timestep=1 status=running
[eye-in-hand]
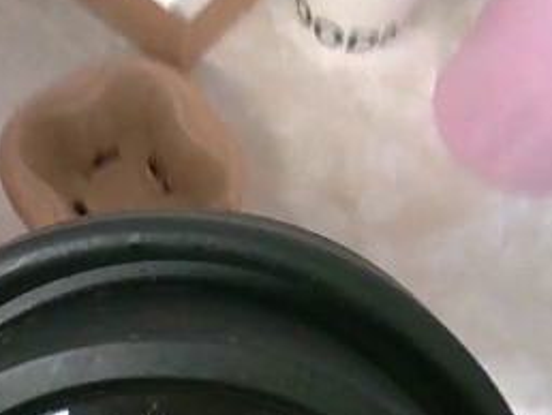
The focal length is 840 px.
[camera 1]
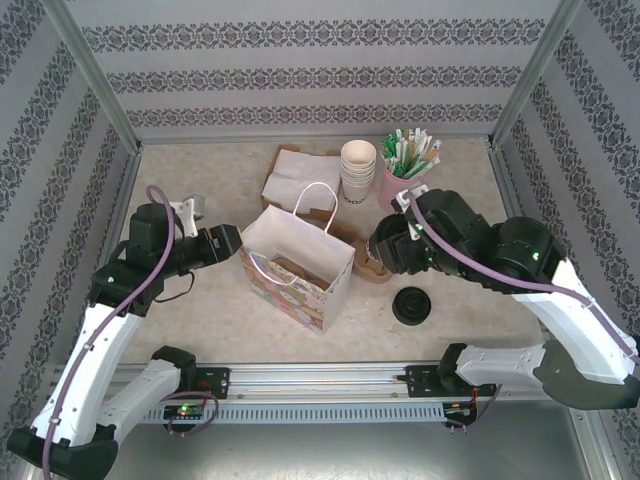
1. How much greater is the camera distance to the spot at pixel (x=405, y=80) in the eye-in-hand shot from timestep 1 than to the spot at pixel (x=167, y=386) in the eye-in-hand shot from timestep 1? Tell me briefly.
My estimate is 45.6 cm.
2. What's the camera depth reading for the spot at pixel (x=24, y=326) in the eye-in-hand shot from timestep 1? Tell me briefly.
8.2 cm, roughly.
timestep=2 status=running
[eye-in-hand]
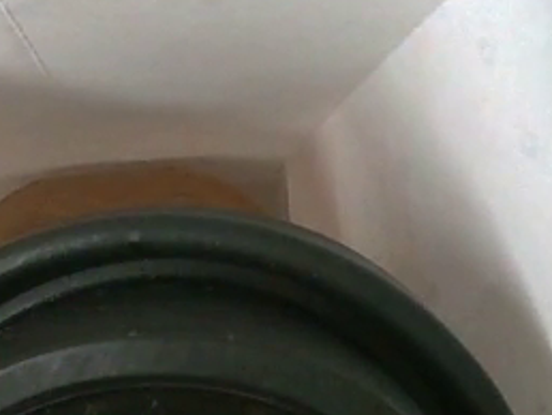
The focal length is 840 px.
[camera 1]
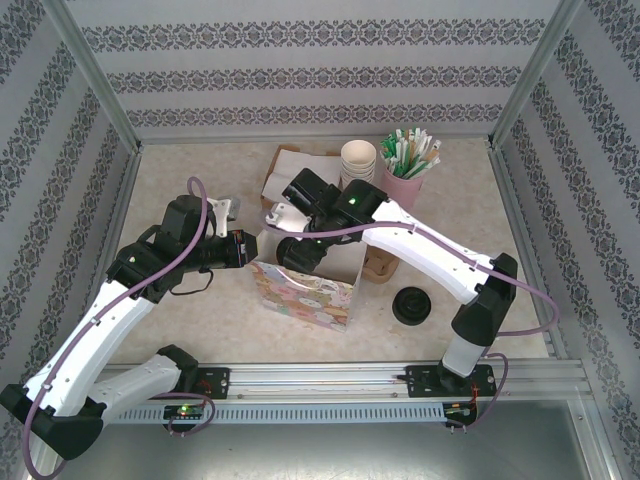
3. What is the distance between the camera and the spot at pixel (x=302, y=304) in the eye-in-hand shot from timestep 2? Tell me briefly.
It's 8.8 cm away.
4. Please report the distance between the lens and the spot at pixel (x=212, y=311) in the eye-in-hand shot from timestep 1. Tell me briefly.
That's 8.2 cm.
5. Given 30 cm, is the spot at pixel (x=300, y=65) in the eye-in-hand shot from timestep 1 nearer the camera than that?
no
